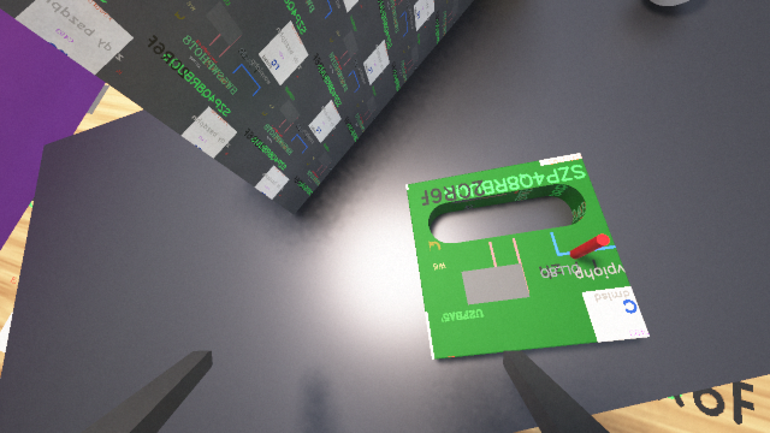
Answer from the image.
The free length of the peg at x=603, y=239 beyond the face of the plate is 0.032 m.
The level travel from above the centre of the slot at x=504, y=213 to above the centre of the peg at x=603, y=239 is 0.042 m.
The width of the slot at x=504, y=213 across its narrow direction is 0.026 m.
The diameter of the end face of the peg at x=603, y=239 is 0.005 m.
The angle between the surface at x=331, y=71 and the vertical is 0°.
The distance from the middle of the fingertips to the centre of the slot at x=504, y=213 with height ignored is 0.101 m.
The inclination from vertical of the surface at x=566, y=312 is 90°.
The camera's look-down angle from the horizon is 69°.
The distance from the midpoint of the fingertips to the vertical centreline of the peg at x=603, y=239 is 0.114 m.
